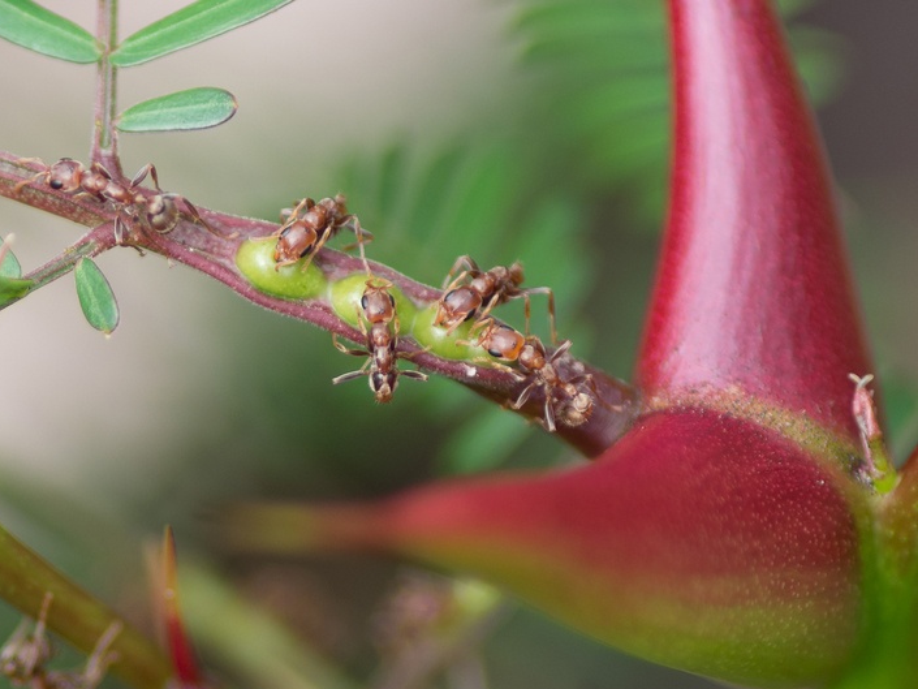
Work out how far the curved red thorn located at <642, 546> is from the camera's viewpoint. I need it in cm.
5.4
What's the distance to the ant on stem located at <378, 343> from the camera position? I need it in cm.
5.6
is the spot at pixel <711, 405> closer than 3 cm to the camera
nope
Find the depth of the spot at pixel <800, 524>. I need it in cm.
5.6
The spot at pixel <702, 425> is how far from the camera? I need it in cm.
5.6
Along the viewing direction, how far away is the spot at pixel <765, 388>? I need it in cm.
5.7
What's the straight distance from the ant on stem located at <378, 343> over to the spot at pixel <702, 425>? I need it in cm.
1.0
